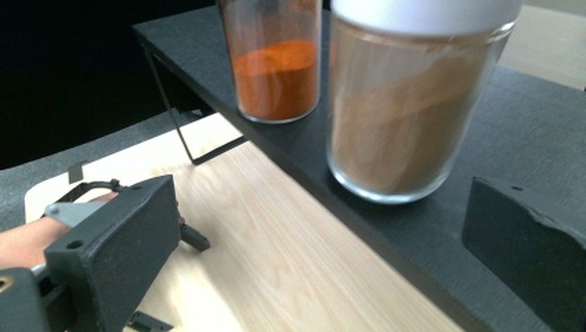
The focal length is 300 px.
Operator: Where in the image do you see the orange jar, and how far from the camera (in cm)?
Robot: (277, 62), 17.0 centimeters
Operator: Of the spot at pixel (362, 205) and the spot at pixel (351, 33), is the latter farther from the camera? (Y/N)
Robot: N
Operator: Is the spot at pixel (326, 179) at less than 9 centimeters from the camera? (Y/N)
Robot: N
